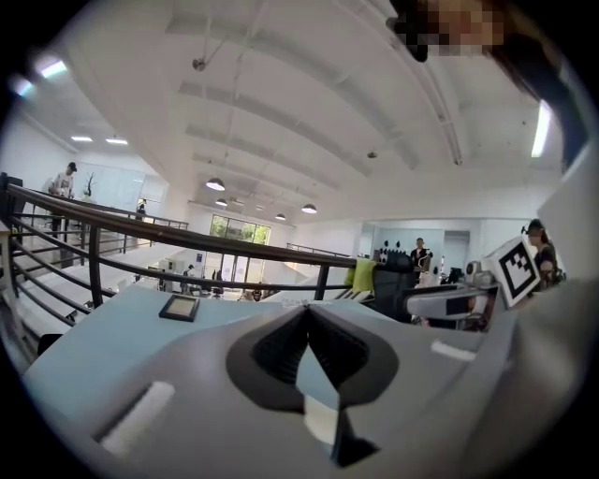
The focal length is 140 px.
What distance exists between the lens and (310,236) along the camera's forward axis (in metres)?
6.142

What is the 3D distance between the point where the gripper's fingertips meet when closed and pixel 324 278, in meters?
0.888

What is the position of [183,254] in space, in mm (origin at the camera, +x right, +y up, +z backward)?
(-4900, -717, -4802)

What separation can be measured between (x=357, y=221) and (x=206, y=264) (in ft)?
22.448

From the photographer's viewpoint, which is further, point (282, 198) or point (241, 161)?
point (282, 198)

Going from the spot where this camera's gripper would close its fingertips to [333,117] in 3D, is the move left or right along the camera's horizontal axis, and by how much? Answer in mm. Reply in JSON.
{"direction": "right", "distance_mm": 638}

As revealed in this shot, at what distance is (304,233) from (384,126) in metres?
4.972

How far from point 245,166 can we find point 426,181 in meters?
5.641

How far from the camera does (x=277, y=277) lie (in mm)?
6368

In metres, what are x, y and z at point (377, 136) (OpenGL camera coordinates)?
(1.683, 2.270, -2.569)

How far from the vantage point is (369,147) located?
9.858 feet

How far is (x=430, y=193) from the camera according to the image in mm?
2670

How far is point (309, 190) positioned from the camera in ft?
18.939

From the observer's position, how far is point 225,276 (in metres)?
6.212

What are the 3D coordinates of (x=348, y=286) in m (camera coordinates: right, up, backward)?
(0.375, -0.412, -1.094)

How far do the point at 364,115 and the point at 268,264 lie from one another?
649.7cm

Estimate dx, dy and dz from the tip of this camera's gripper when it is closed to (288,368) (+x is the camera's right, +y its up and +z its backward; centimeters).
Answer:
(-1.7, -3.1, 3.9)

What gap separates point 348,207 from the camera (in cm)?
489.4

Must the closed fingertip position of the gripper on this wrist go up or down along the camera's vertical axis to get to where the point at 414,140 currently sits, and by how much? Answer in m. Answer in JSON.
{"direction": "up", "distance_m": 2.162}

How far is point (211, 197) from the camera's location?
213.09 inches

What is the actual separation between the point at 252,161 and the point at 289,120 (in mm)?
2069

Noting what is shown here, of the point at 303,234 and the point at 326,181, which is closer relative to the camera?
the point at 326,181

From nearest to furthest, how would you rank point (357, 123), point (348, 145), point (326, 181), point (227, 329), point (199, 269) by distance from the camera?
point (227, 329) < point (357, 123) < point (348, 145) < point (326, 181) < point (199, 269)

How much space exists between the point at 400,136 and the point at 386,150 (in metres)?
0.655

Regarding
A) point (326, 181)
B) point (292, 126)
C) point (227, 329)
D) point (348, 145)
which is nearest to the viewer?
point (227, 329)

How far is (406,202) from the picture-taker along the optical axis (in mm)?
3251

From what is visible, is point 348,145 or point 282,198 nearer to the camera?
point 348,145
